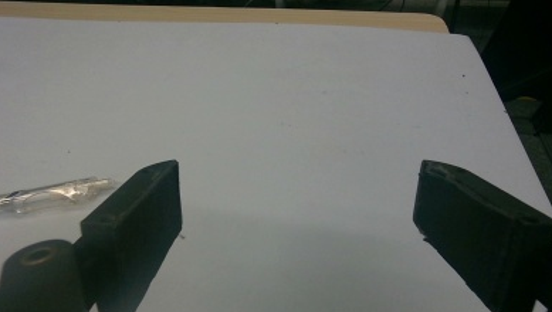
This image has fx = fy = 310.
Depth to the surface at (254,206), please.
0.188 metres.
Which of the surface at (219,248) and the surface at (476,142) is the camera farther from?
The surface at (476,142).
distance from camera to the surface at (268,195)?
0.194 metres.
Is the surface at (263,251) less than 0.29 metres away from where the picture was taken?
Yes.
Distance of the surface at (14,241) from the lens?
0.178 metres.
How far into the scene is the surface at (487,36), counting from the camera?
1.482 metres.
